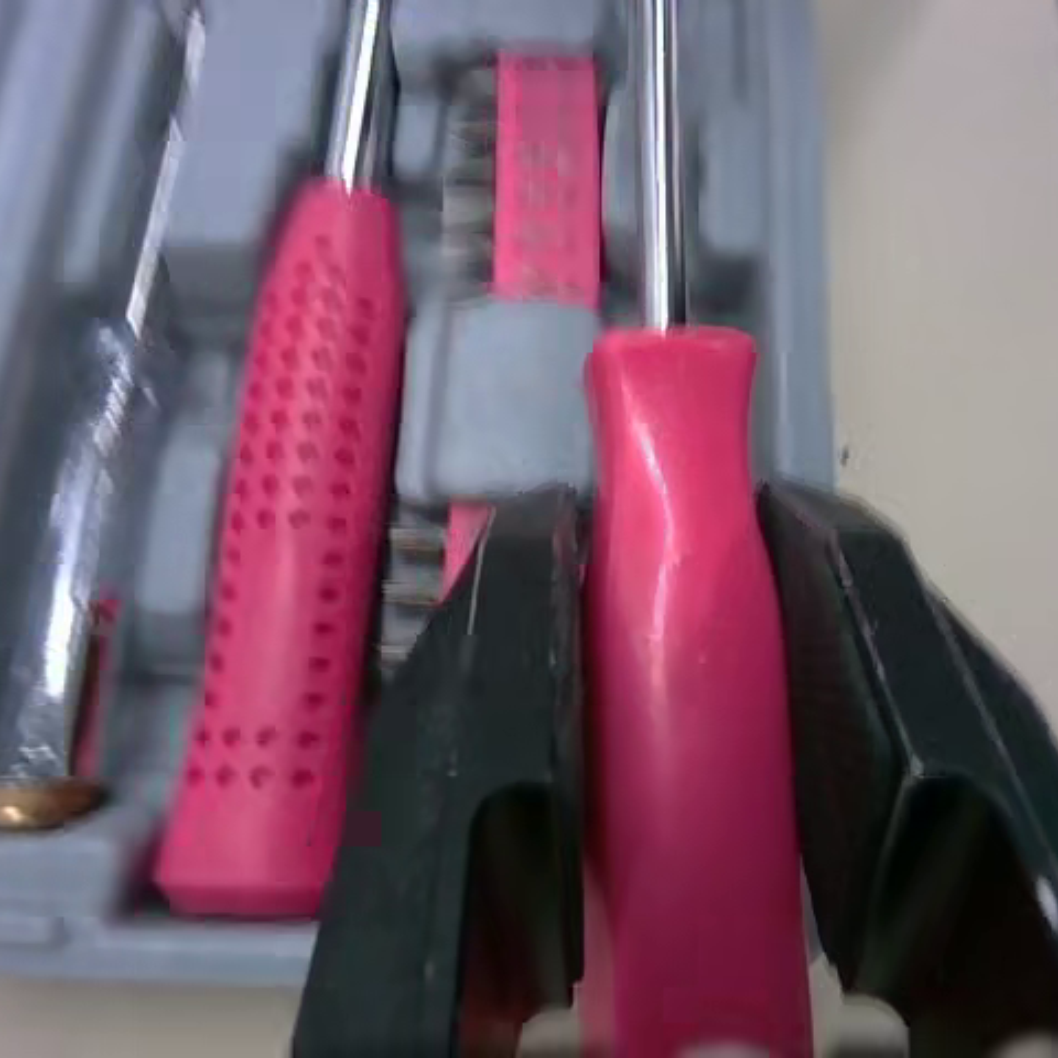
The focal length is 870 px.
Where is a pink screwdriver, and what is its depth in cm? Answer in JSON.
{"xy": [258, 814], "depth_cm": 9.7}
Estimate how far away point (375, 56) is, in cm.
13.7
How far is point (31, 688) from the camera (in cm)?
10.8
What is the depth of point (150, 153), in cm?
13.4
